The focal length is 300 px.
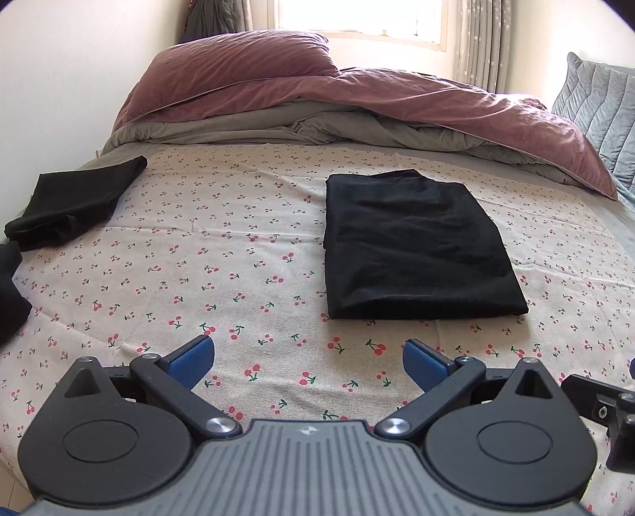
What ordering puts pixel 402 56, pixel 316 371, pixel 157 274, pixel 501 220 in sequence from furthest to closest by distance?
1. pixel 402 56
2. pixel 501 220
3. pixel 157 274
4. pixel 316 371

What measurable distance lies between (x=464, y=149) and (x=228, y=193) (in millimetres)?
599

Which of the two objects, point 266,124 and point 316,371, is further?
point 266,124

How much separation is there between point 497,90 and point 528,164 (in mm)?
1808

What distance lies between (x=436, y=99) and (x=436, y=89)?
5.5 centimetres

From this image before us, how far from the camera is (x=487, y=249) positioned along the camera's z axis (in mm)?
309

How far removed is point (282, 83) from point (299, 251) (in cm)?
53.5

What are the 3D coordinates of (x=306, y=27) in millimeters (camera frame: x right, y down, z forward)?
(-24, -2048, 1846)

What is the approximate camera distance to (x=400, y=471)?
0.046 metres

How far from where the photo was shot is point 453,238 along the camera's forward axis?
327 mm

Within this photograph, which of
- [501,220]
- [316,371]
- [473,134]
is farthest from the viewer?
[473,134]

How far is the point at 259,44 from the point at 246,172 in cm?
46.2

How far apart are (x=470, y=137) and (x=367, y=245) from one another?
577mm

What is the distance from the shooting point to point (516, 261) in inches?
12.88

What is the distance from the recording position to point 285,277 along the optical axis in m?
0.308

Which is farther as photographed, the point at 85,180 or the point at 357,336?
the point at 85,180

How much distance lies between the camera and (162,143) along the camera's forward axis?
2.480 ft

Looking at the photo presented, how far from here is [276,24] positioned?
5.594 feet

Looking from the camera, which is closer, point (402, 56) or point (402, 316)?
point (402, 316)

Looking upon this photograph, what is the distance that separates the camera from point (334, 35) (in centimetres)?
187.1

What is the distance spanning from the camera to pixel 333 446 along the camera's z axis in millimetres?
54

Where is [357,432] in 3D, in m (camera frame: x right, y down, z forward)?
(0.011, 0.036, 0.059)

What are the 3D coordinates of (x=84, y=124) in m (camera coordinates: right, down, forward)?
(-1.161, -0.757, 1.048)
